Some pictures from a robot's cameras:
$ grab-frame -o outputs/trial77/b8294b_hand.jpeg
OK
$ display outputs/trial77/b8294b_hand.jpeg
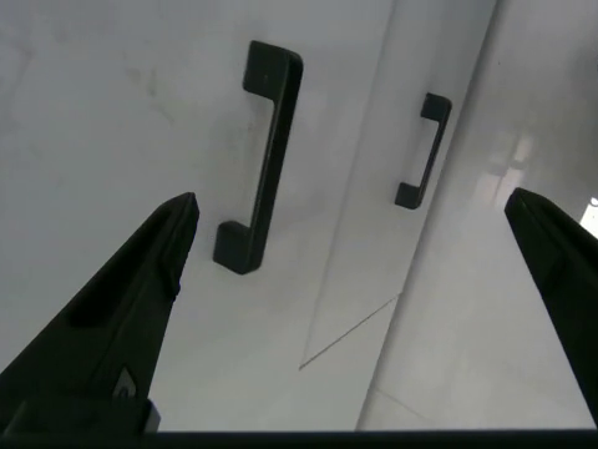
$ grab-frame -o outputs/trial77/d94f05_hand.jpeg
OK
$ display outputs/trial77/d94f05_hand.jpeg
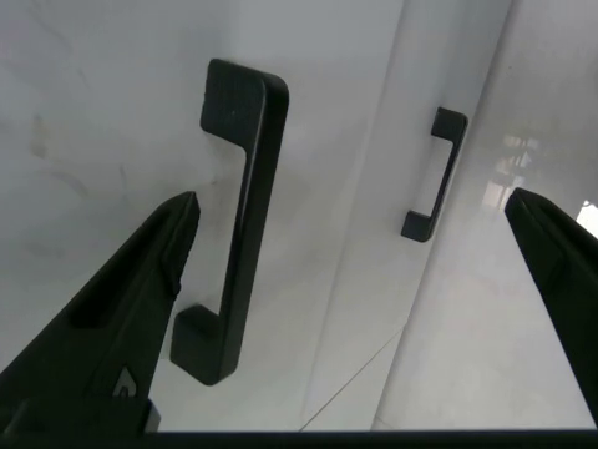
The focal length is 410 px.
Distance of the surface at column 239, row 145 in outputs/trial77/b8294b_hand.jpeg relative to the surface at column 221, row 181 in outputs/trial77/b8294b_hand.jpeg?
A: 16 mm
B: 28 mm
A
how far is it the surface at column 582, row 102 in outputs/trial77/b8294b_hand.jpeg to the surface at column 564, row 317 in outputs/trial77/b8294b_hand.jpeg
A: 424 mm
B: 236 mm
A
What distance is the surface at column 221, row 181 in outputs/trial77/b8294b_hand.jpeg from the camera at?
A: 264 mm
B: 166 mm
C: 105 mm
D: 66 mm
B
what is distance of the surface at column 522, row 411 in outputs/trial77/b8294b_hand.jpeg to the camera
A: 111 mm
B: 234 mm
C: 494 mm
C
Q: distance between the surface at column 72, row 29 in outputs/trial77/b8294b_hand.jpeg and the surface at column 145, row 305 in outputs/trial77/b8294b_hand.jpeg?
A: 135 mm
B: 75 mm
B
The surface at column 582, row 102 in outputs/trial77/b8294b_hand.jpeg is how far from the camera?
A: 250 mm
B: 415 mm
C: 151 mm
B
